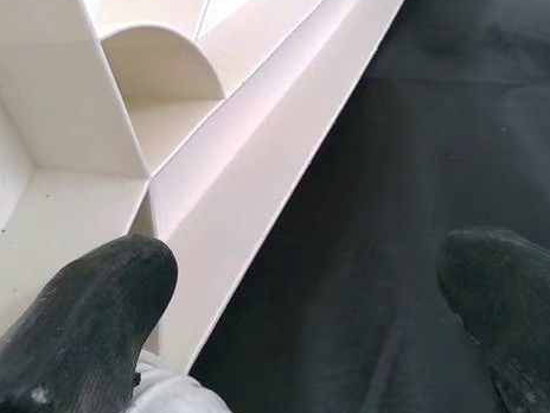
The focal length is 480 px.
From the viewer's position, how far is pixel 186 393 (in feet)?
0.318

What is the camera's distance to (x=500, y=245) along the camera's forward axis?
8.7 cm

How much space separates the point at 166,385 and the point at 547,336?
0.228ft

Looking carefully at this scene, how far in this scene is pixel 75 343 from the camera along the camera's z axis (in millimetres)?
62

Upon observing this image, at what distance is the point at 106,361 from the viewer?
7.1 cm

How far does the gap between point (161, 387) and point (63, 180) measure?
59 millimetres

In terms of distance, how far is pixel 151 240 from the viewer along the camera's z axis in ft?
0.308

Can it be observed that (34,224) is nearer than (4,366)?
No

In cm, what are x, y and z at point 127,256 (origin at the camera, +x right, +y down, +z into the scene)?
(-2.6, 0.9, 8.3)

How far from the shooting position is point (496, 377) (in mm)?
80

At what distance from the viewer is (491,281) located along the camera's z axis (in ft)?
0.281

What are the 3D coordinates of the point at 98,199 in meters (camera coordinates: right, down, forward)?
(-0.044, -0.002, 0.119)

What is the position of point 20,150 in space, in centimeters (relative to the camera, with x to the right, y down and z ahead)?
(-6.2, -1.4, 11.5)

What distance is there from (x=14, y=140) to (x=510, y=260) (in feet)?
0.360

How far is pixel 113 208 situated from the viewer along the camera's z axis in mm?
120

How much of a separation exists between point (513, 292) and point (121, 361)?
0.066m

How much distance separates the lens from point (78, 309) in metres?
0.065
